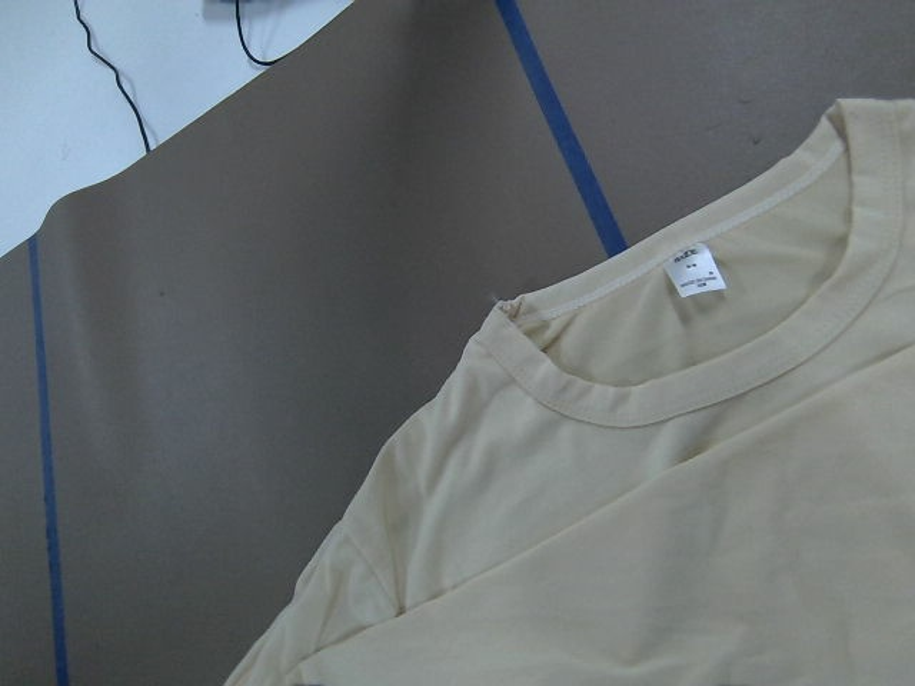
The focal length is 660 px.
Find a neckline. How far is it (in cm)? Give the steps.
Location: (855, 127)
Opposite edges: (682, 218), (775, 375)
Size in the image = √((775 - 682)² + (375 - 218)²) = 182 px
Actual size ≈ 8.1 cm
Depth = focal length · actual size / size in the image = 660 · 8.1 / 182 = 29.4 cm
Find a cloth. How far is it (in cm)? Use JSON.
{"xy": [652, 485], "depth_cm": 27.6}
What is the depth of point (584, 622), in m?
0.275
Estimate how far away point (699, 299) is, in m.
0.291
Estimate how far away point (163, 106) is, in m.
0.656
